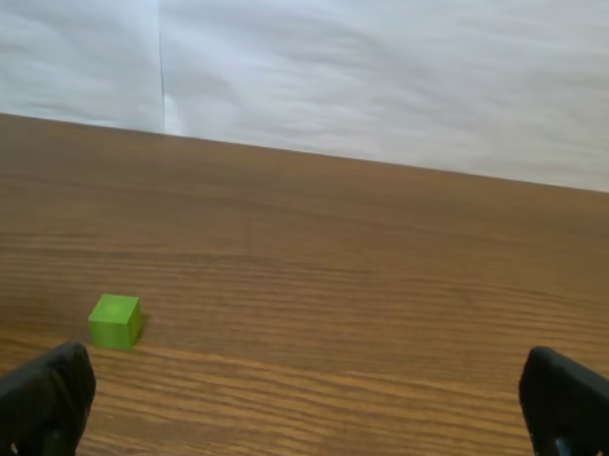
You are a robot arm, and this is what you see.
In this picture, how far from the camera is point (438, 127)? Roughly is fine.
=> 24 inches.
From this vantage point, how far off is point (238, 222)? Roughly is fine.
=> I'd say 18 inches.
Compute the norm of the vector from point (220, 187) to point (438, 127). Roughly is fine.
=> My estimate is 12 inches.
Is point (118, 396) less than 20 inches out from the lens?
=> yes
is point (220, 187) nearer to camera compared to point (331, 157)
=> yes
